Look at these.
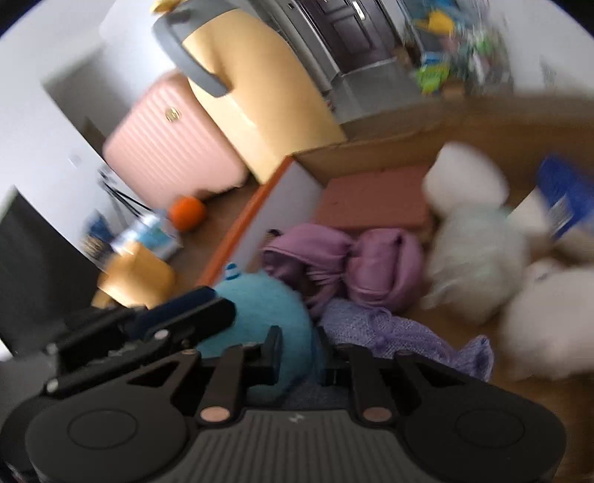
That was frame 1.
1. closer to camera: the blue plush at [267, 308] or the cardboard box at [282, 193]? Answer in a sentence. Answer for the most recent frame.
The blue plush is closest.
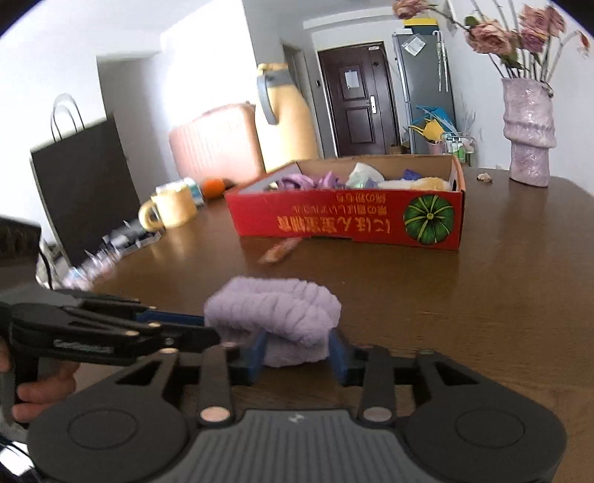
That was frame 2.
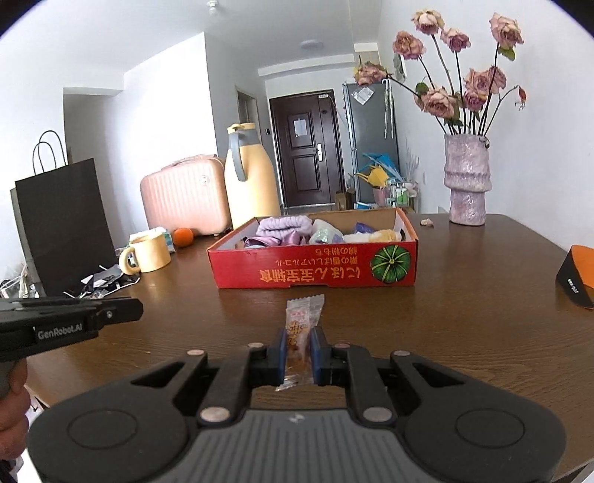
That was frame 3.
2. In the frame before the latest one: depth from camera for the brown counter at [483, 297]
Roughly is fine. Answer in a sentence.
I'd estimate 0.21m.
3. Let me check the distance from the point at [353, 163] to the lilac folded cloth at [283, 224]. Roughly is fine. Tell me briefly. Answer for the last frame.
~2.91m
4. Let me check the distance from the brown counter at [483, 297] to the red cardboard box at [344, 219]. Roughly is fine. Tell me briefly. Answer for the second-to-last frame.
Estimated: 0.18m.
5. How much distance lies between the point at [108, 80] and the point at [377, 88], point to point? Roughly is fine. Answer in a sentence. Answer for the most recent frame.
The distance is about 3.39m.
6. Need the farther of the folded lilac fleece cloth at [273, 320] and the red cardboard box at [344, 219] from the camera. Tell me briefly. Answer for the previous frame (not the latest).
the red cardboard box
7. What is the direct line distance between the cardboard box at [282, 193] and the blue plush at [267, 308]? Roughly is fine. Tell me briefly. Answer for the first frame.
Straight line: 0.12m.
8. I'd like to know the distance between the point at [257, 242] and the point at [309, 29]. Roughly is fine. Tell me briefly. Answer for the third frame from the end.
approx 4.61m
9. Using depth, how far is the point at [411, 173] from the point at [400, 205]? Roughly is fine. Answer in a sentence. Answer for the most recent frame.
It comes to 0.52m.
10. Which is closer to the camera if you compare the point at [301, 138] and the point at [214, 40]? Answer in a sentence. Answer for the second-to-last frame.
I'd say the point at [301, 138].
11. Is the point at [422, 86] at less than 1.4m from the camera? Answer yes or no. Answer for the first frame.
no
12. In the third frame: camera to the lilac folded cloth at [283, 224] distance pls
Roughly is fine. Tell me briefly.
Somewhere near 0.53m.
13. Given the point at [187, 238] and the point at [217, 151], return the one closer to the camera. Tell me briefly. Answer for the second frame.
Closer: the point at [187, 238]
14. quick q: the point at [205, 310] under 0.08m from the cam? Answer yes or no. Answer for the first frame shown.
no
